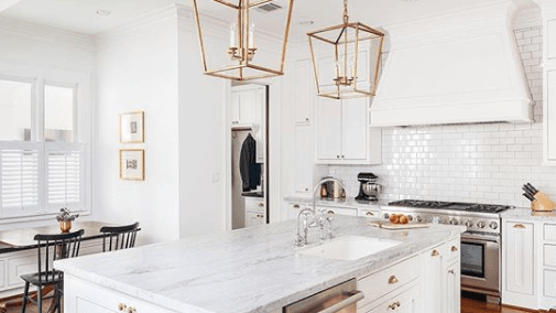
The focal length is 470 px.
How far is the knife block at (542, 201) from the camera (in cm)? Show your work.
Edges: (531, 205), (555, 205)
Physical size ≈ 26.1 cm
Size in the image = 555 - 531 = 24 px
Depth = focal length * physical size / size in the image = 470 * 26.1 / 24 = 511.1 cm
